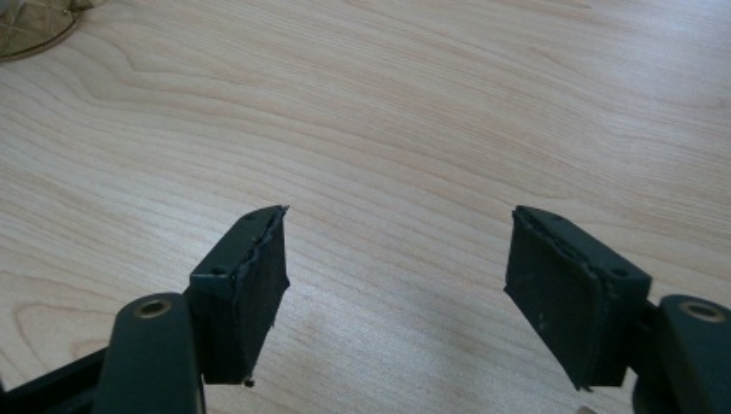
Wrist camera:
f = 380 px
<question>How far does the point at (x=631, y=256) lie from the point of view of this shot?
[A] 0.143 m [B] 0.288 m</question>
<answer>[A]</answer>
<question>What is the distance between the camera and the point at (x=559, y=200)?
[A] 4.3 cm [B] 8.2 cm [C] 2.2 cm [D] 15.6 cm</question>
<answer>[D]</answer>
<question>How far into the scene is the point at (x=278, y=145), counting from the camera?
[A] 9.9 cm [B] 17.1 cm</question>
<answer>[B]</answer>
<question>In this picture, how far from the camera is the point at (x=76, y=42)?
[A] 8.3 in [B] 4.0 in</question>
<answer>[A]</answer>
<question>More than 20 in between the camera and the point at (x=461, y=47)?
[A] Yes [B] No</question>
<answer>[B]</answer>
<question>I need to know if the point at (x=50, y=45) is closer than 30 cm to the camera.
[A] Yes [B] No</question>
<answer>[A]</answer>
